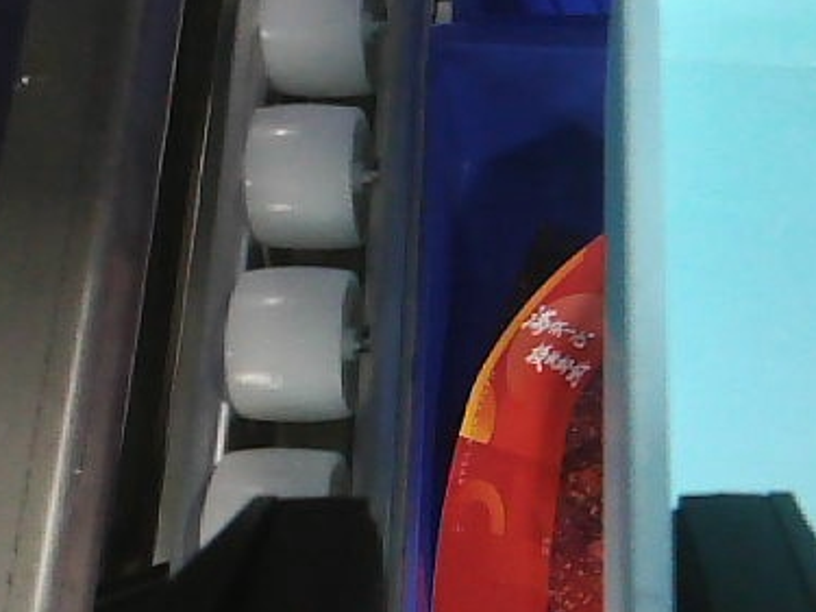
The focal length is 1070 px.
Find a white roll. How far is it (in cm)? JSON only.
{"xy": [292, 316], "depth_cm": 24.8}
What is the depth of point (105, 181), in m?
0.26
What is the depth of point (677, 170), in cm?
24.2
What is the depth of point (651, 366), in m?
0.11
